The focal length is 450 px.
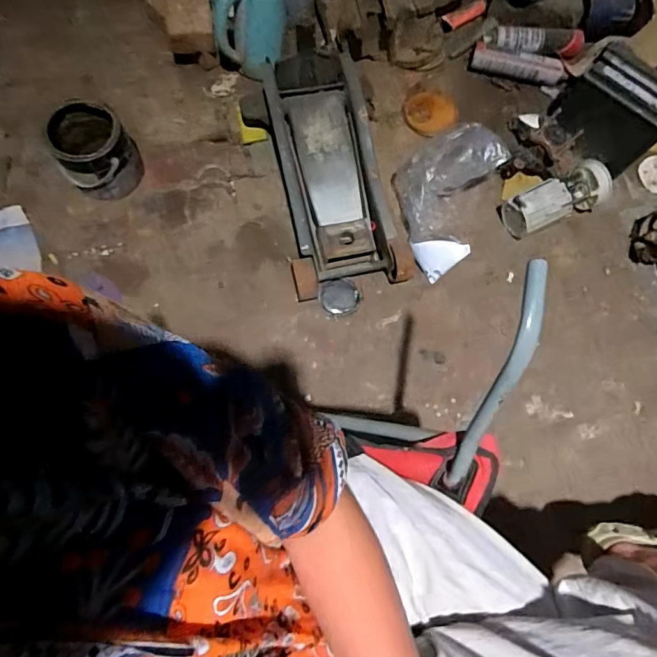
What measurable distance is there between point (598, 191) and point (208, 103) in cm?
98.2

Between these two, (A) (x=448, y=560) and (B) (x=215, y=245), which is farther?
(B) (x=215, y=245)

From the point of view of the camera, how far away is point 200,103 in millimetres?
1163

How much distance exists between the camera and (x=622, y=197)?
3.750ft

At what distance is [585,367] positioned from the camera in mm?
1009

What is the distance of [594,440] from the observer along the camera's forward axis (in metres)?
0.96

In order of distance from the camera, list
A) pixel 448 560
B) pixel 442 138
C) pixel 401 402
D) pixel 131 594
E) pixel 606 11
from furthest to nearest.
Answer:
pixel 606 11 > pixel 442 138 > pixel 401 402 > pixel 448 560 > pixel 131 594

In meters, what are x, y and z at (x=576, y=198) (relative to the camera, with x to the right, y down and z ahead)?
(0.593, -0.311, 1.070)

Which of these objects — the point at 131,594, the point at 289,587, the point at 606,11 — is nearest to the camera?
the point at 131,594

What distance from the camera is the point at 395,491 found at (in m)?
0.49

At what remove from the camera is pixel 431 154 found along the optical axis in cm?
104.8

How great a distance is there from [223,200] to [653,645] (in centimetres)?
104.1

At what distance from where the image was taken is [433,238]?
1.01m

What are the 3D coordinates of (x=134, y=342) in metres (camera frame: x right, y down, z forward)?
(-0.095, 0.007, 0.220)

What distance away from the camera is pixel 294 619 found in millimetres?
349

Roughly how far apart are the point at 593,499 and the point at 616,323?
406 mm

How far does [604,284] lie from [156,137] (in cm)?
115.4

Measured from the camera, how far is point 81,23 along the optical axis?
1196mm

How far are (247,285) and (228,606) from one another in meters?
0.79

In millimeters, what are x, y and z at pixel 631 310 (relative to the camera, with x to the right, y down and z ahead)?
(717, -42, 1061)

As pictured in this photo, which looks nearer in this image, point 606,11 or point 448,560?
point 448,560

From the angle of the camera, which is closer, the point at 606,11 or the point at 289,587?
the point at 289,587

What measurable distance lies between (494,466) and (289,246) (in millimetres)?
689
